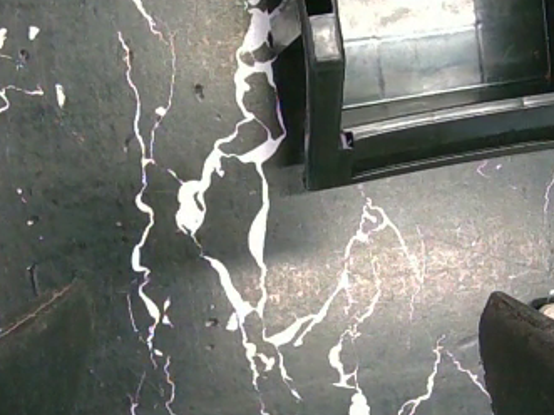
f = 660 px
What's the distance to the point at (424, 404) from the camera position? 277 millimetres.
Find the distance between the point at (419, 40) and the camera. 255 millimetres.
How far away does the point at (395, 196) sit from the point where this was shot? 264 millimetres.
